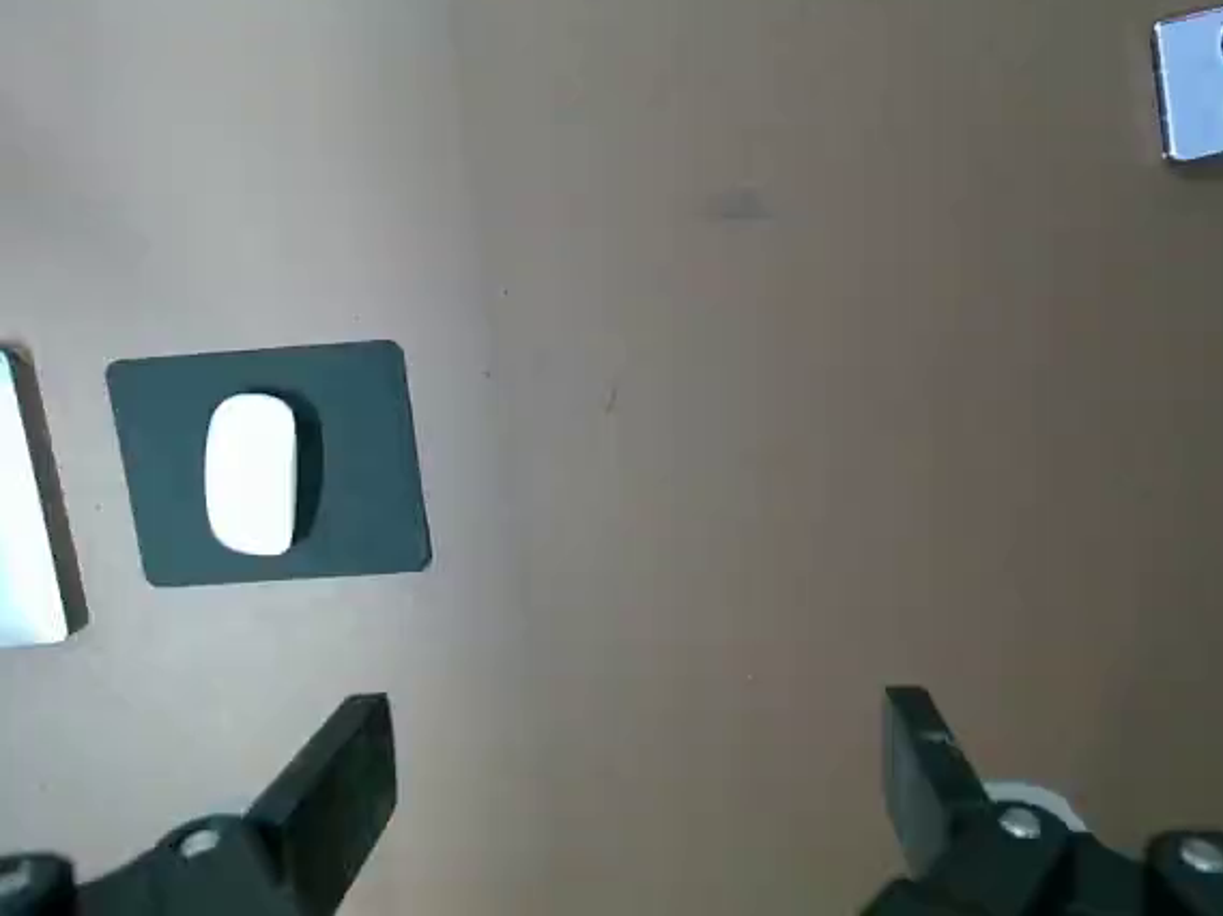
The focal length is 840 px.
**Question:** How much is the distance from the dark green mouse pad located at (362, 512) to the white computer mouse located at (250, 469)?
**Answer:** 3.0 inches.

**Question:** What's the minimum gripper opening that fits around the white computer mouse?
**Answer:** 2.4 inches.

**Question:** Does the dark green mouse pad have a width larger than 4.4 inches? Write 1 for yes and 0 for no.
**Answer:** 1

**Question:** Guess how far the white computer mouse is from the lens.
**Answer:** 21.8 inches.

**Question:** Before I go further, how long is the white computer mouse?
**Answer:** 4.3 inches.

